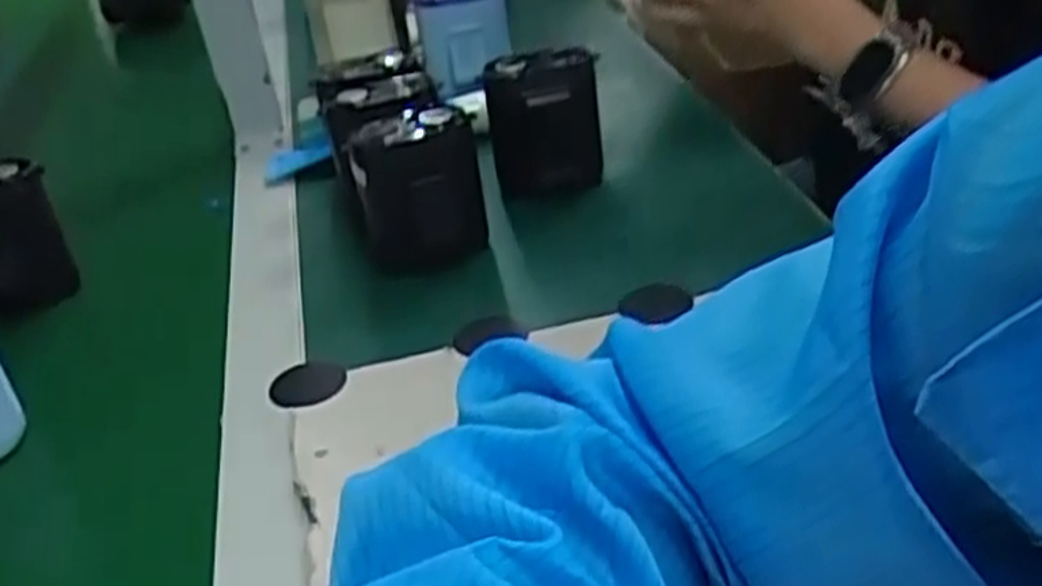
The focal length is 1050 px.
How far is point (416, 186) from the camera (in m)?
0.559
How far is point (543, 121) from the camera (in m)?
0.617
